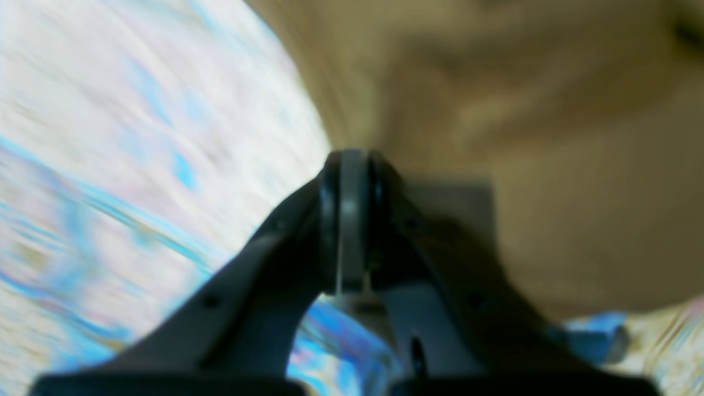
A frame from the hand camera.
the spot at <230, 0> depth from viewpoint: 163 mm
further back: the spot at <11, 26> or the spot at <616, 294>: The spot at <11, 26>
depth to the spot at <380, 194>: 94 mm
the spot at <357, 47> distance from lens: 149 mm
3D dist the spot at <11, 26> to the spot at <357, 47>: 228 mm
